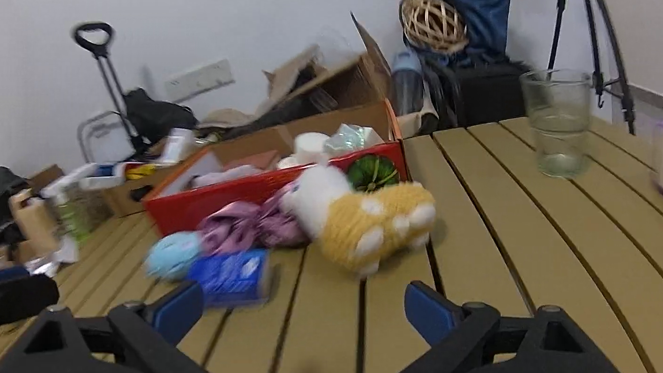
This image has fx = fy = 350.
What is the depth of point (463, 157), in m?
0.419
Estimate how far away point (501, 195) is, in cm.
31.3
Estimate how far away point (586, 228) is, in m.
0.223
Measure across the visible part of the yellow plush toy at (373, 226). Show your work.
True size ≈ 12.9 cm
Edge pixels: (285, 209), (429, 237)
Size in pixels = √((429 − 285)² + (237 − 209)²) = 147 px
